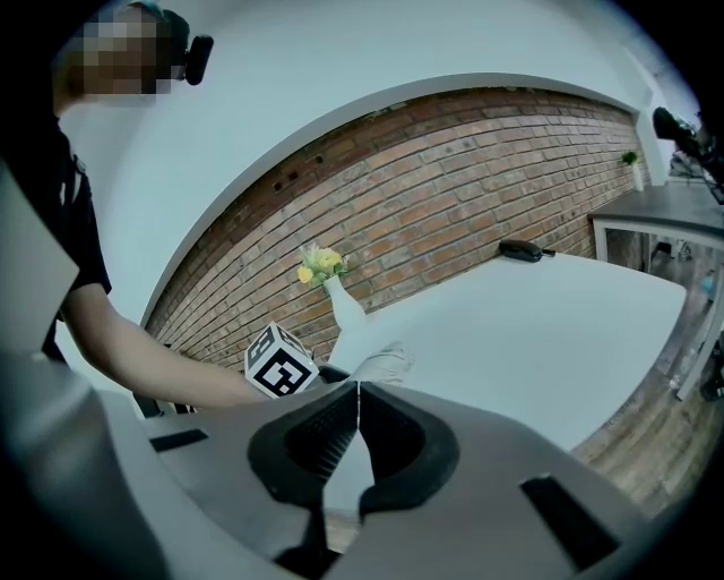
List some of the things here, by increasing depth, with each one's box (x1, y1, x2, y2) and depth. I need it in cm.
white fiducial marker cube: [244, 323, 319, 398], 17.3 cm
white cloth: [350, 341, 415, 387], 27.6 cm
yellow flower bouquet: [298, 244, 348, 288], 50.3 cm
white vase: [324, 276, 367, 331], 56.1 cm

